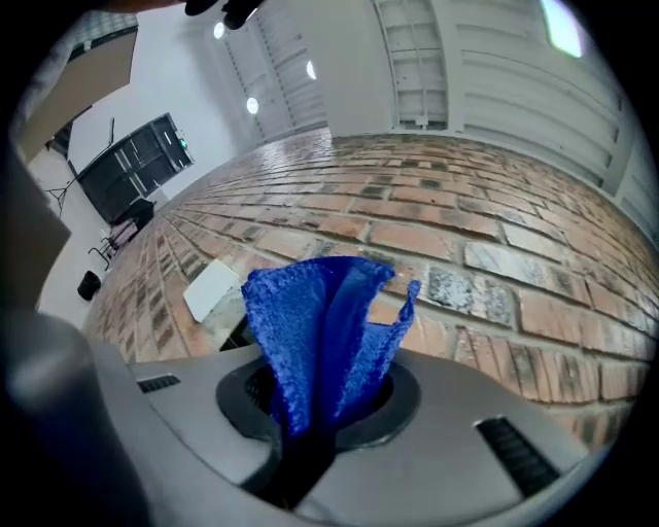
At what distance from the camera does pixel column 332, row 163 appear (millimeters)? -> Close to 470 mm.
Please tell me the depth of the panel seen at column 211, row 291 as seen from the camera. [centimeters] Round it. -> It's 20 cm away.
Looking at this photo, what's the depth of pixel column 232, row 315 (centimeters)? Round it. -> Its depth is about 17 cm.
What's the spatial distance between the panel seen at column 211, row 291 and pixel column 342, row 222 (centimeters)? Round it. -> Roughly 23 cm.
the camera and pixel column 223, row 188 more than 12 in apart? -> Yes
